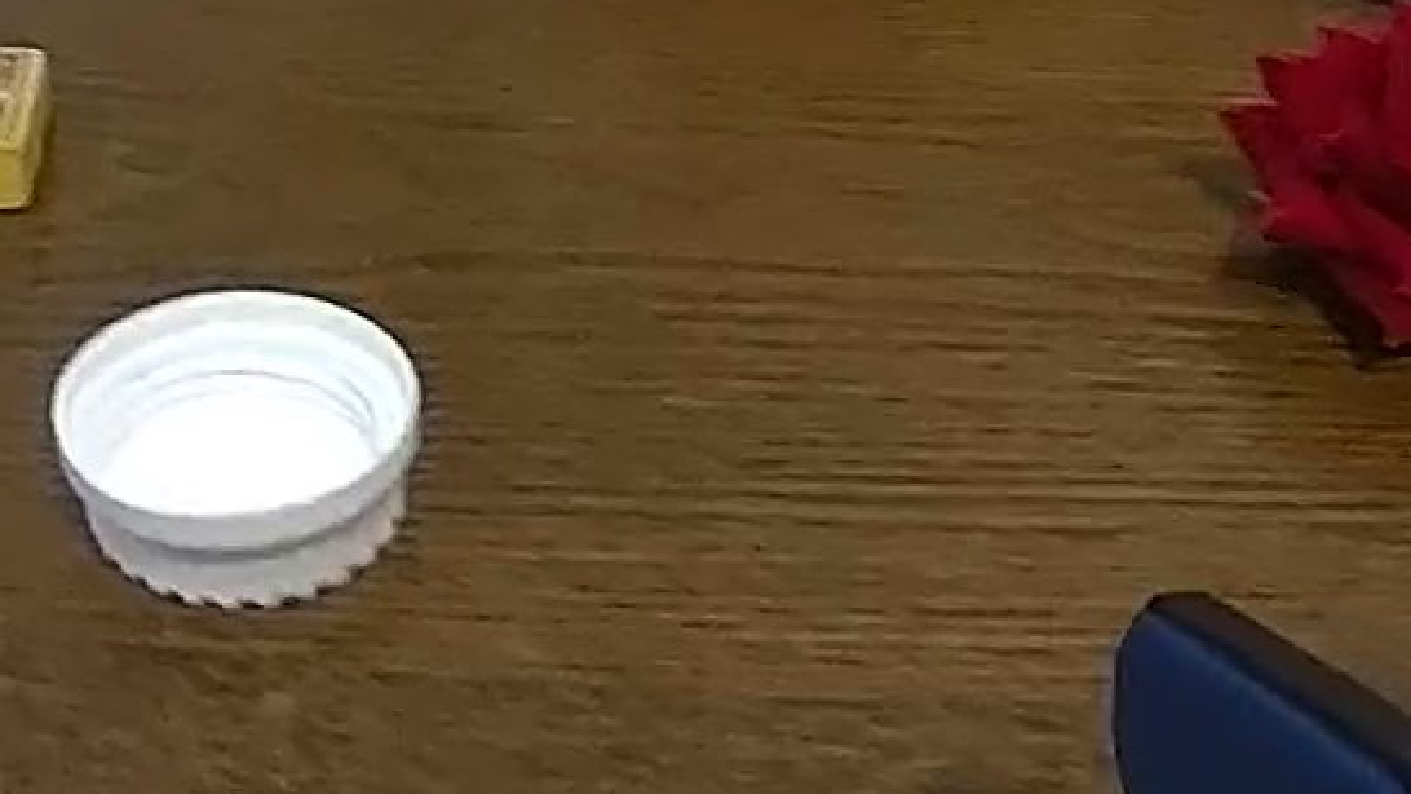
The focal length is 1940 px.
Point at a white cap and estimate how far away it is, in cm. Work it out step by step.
Position in the image: (236, 446)
Edges: (52, 450), (419, 450)
Span in pixels = 419 - 52 = 367 px
Actual span ≈ 4.0 cm
Distance = focal length × actual span / span in pixels = 1940 × 4.0 / 367 = 21.1 cm
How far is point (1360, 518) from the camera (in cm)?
21.9
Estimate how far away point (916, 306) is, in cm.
25.9
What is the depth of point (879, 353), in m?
0.251
